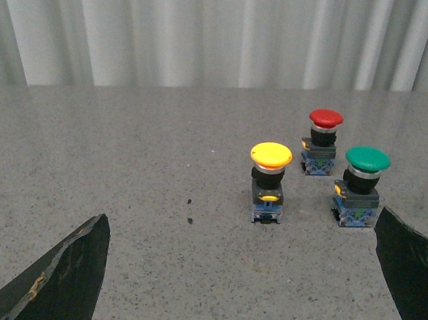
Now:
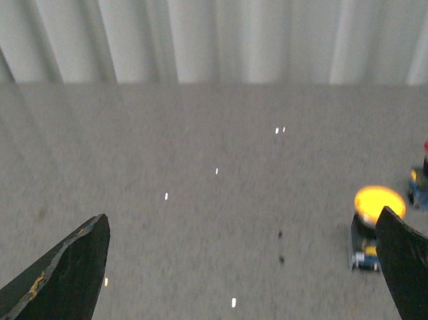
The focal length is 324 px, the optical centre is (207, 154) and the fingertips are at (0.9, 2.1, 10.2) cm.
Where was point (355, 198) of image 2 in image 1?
[252, 151]
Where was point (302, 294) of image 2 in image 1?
[209, 245]
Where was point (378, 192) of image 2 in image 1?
[271, 144]
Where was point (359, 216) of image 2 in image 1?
[256, 167]
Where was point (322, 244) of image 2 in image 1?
[228, 205]
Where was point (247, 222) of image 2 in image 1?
[158, 194]
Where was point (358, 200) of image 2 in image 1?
[254, 152]
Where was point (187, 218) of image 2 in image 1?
[96, 194]
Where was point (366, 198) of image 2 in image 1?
[261, 150]
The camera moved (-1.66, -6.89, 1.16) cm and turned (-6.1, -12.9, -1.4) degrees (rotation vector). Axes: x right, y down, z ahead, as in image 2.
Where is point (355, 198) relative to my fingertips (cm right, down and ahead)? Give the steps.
Same point in image 1: (252, 151)
Lens distortion: small
Corrected for the turn = (252, 151) rotated by (6.1, 12.9, 1.4) degrees = (331, 117)
Shift in y = 117 - 198 = -81 px
Pixels from centre = 117 - 154 = -37 px
Depth = (focal length × move down - pixels from centre × move ahead) / shift = (324 × (-6.89) - (-37) × 1.16) / (-81) = (-2232.36 - (-42.92)) / (-81) = -2189.44 / (-81) = 27.0 cm
Right of the camera ≈ 12.5 cm
Down from the camera ≈ 3.7 cm
From the fingertips = (right, down, depth) - fingertips = (12.5, 3.7, 27.0) - (0.9, 2.1, 10.2) = (11.6, 1.6, 16.8) cm
Between the fingers? no
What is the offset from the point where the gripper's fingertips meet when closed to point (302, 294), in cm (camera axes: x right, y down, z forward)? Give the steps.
Same point in image 1: (209, 245)
Lens distortion: small
Corrected for the turn = (209, 245) rotated by (6.1, 12.9, 1.4) degrees = (281, 211)
Shift in y = 211 - 294 = -83 px
Pixels from centre = 211 - 154 = 57 px
Depth = (focal length × move down - pixels from centre × move ahead) / shift = (324 × (-6.89) - 57 × 1.16) / (-83) = (-2232.36 - 66.12) / (-83) = -2298.48 / (-83) = 27.7 cm
Right of the camera ≈ 8.2 cm
Down from the camera ≈ 12.1 cm
From the fingertips = (right, down, depth) - fingertips = (8.2, 12.1, 27.7) - (0.9, 2.1, 10.2) = (7.3, 10.0, 17.5) cm
Between the fingers? no
